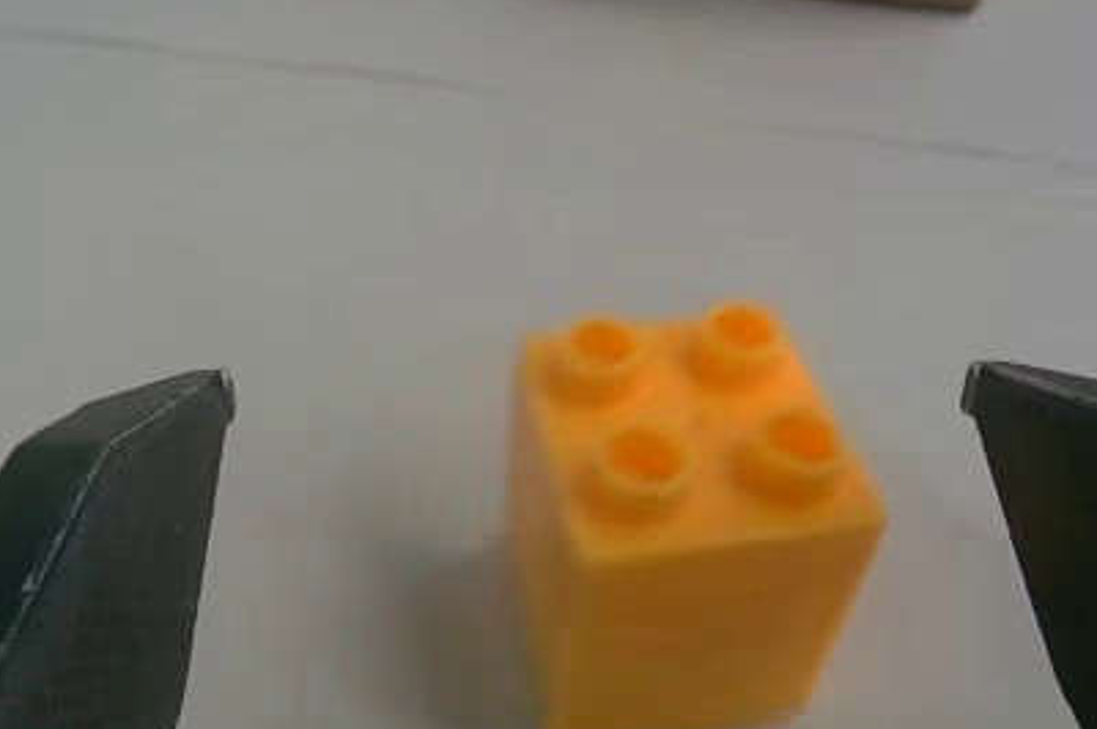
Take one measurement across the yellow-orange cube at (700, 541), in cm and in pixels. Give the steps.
True size: about 4.8 cm
Endpoints: (669, 319), (726, 726)
Apparent size = sqrt((726 - 669)^2 + (726 - 319)^2) = 411 px
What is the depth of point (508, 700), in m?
0.13
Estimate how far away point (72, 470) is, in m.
0.07
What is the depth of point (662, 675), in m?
0.12
